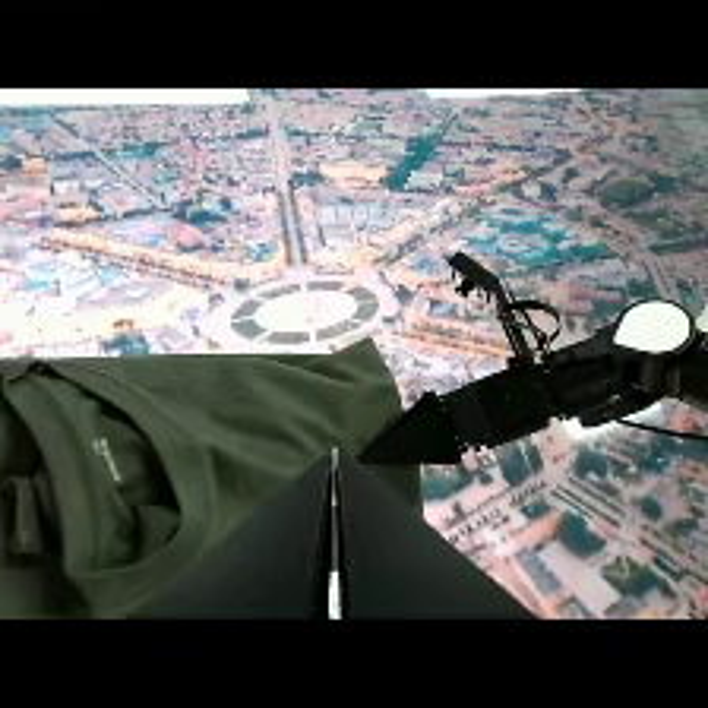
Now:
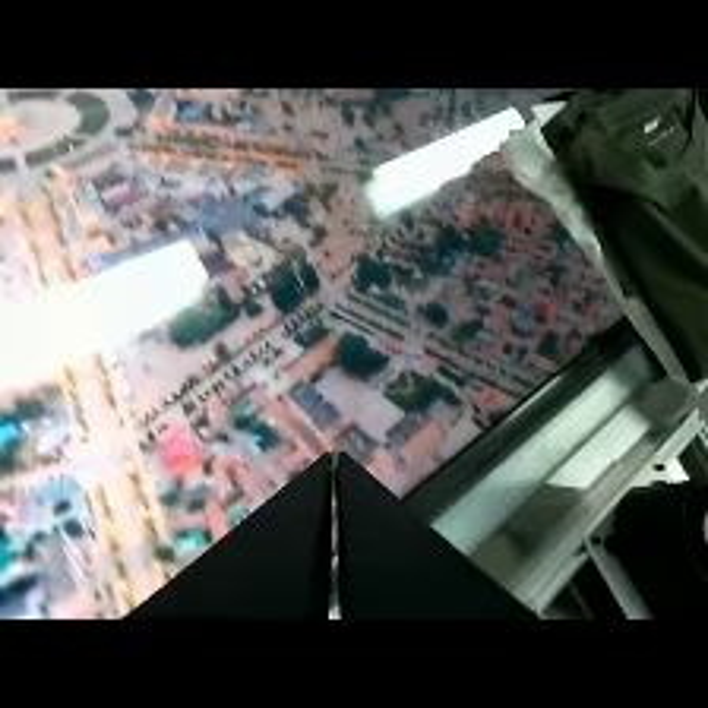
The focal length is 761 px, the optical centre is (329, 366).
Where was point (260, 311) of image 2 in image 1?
[491, 480]
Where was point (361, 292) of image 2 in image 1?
[580, 477]
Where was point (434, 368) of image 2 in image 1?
[649, 558]
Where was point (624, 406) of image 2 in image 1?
out of view
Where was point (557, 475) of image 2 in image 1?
out of view
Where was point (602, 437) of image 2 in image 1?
out of view
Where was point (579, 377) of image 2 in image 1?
out of view
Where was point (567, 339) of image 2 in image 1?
out of view
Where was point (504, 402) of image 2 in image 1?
out of view
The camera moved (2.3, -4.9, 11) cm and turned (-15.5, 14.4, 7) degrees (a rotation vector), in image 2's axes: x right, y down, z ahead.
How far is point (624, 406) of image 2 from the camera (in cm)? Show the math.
In image 1: out of view, so can't triangulate
Depth ≈ 75.8 cm
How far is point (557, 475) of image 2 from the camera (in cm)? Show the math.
In image 1: out of view, so can't triangulate
Depth ≈ 68.5 cm
